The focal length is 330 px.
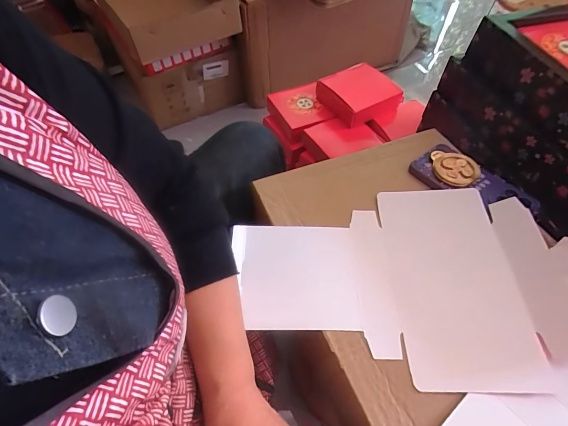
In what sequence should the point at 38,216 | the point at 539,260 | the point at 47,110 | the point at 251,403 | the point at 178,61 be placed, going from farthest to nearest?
1. the point at 178,61
2. the point at 539,260
3. the point at 251,403
4. the point at 47,110
5. the point at 38,216

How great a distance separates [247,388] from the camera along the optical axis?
10.25 inches

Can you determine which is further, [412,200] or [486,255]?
[412,200]

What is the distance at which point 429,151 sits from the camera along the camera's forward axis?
48.5 centimetres

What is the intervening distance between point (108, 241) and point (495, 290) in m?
0.38

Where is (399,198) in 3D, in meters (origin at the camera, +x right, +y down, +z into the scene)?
(0.150, -0.018, 0.433)

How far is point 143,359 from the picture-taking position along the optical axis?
0.560 ft

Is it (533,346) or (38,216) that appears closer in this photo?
(38,216)

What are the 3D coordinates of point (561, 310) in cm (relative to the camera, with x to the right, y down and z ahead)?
(27.2, 9.6, 32.4)

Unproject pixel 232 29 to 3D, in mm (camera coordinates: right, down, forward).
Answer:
(-150, -533, 981)

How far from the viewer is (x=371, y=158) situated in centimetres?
48.9

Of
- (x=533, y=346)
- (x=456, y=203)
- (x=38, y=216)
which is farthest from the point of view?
(x=456, y=203)

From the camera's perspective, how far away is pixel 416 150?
499 mm

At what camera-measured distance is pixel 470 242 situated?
0.39 metres

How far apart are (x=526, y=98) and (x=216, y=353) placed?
50.2cm

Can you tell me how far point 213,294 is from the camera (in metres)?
0.27

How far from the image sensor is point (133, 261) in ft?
0.53

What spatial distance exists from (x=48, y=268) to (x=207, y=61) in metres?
1.14

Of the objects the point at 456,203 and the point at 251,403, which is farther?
the point at 456,203

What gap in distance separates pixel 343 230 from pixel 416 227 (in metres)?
0.09

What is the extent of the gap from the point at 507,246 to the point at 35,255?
43.4 centimetres

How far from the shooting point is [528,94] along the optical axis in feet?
1.49

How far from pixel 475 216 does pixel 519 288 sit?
9.3 centimetres
